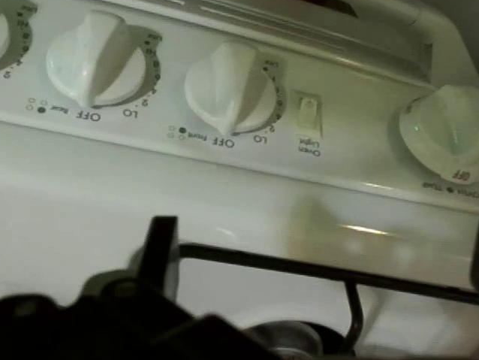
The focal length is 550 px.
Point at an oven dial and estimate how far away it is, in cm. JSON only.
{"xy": [94, 56], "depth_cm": 26.2}
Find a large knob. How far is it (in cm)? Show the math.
Location: (447, 131)
Endpoints: (437, 90), (461, 183)
Size in pixels = √((461 − 437)² + (183 − 90)²) = 96 px
True size ≈ 5.5 cm
Depth = focal length × true size / size in pixels = 550 × 5.5 / 96 = 31.5 cm
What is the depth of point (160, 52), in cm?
31.0
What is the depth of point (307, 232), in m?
0.28
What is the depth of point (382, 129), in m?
0.32
